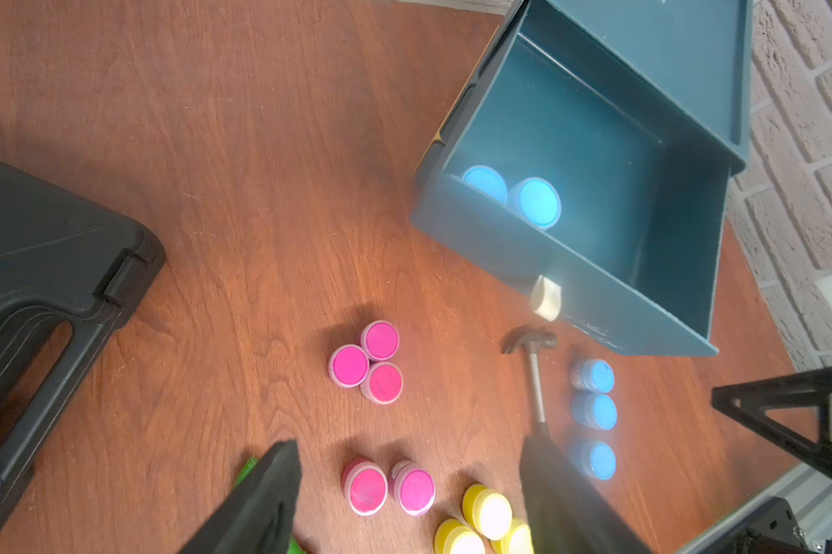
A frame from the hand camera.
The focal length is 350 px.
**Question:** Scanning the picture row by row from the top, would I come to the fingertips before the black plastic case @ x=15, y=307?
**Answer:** No.

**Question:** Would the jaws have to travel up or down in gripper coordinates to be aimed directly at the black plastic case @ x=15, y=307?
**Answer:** Down.

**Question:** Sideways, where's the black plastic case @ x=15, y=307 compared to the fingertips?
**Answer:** 24.9cm to the left.

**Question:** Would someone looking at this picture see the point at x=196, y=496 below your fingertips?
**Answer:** Yes.

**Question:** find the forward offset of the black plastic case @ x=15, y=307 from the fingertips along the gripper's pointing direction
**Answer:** Around 11.9cm.

